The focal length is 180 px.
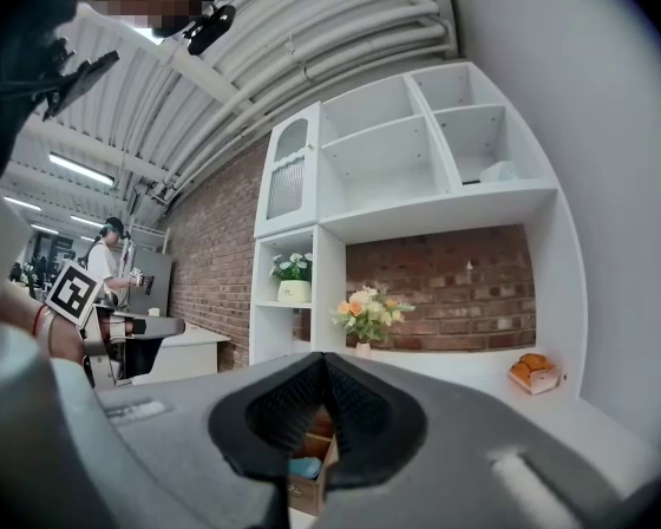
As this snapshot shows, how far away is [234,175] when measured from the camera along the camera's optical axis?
1536 millimetres

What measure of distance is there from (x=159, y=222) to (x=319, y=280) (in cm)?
446.8

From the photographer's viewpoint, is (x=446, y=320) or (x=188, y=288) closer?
(x=446, y=320)

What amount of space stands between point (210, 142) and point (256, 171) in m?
0.91

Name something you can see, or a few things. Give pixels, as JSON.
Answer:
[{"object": "box", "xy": [311, 487]}]

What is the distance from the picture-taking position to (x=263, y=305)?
23.88 inches

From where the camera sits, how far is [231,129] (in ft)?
4.20

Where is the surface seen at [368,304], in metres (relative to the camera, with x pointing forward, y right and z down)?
(0.478, 0.106, 0.109)

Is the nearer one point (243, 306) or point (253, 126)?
point (243, 306)

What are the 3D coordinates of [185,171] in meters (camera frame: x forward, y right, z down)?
(1.707, -1.829, -1.177)

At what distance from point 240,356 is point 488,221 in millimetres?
1485

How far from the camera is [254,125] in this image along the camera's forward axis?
4.223ft

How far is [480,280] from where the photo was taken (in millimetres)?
558

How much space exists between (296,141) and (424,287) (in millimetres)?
817

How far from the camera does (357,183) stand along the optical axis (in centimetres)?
77.3

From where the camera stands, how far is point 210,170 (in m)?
1.84

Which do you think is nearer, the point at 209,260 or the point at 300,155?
the point at 300,155

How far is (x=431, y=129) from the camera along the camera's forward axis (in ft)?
1.40
